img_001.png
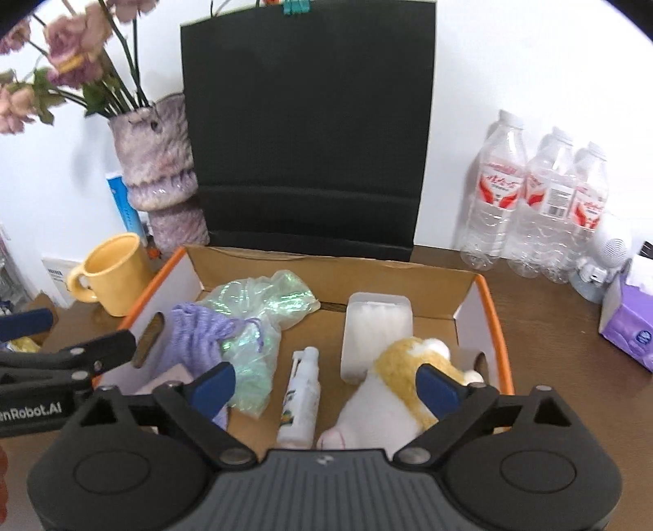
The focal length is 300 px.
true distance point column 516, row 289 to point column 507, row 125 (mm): 222
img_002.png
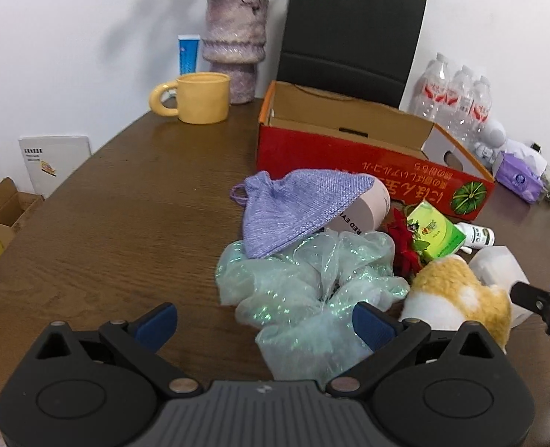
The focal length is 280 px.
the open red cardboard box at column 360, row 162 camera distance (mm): 285
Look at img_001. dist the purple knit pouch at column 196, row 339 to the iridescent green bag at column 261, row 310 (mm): 66
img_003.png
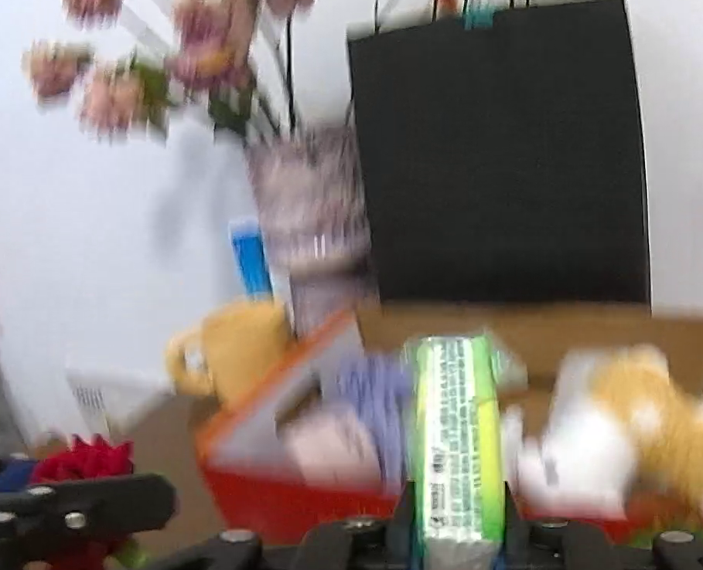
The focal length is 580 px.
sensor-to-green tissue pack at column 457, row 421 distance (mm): 117
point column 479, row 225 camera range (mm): 488
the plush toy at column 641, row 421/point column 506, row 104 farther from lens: point column 506, row 104
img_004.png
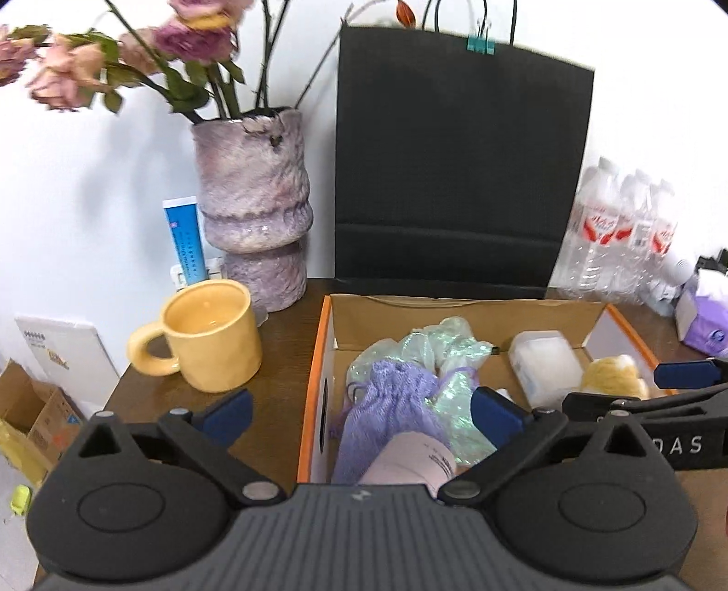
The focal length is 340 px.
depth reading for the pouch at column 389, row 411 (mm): 243
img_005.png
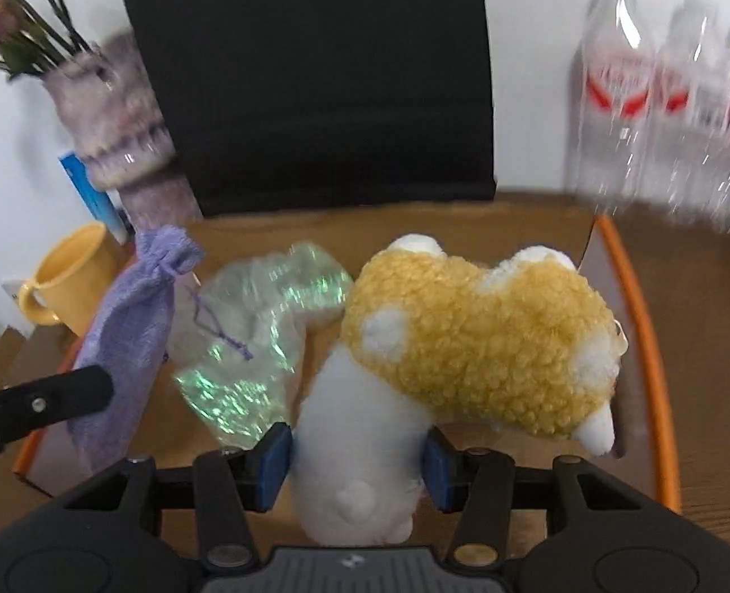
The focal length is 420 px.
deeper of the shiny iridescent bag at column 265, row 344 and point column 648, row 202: point column 648, row 202
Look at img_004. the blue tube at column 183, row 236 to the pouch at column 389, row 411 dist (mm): 320
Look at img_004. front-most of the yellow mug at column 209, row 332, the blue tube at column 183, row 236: yellow mug
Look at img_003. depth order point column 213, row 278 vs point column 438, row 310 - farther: point column 213, row 278
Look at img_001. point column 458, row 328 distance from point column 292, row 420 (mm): 200
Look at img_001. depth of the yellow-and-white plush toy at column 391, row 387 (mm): 188
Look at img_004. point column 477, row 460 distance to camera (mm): 232
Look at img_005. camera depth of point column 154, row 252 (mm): 192
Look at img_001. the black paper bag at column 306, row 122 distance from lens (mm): 251
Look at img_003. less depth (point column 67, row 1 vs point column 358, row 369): point column 358, row 369
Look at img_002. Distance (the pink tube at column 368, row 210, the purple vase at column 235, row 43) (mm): 414
